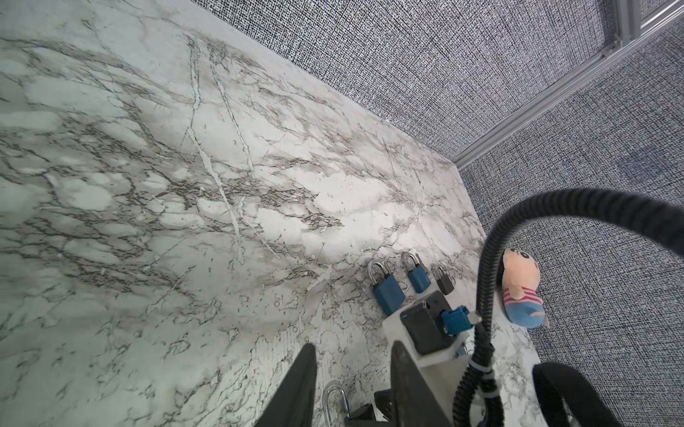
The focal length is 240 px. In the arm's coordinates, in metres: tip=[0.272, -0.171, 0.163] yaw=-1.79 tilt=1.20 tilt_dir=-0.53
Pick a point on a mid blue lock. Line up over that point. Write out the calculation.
Mid blue lock: pixel (388, 292)
Where the gripper would land: (350, 357)
Gap right in the image ≈ 0.177 m
Gap up in the image ≈ 0.102 m
Image right, in the arm's axes = (cos(yaw), sin(yaw)) = (cos(-1.79), sin(-1.79)) = (-0.217, -0.976)
Image up, in the arm's axes = (-sin(yaw), cos(yaw)) = (0.976, -0.217)
Move = gap right × image right + gap up × image up = 0.177 × (-0.217, -0.976) + 0.102 × (0.976, -0.217) = (0.061, -0.195) m
New position = tip + move = (0.272, -0.171) + (0.061, -0.195) = (0.333, -0.366) m
Length of the move = √(0.061² + (-0.195)²) = 0.204 m
Lined up before the move (within 0.02 m)? 0.204 ≥ 0.02, so no
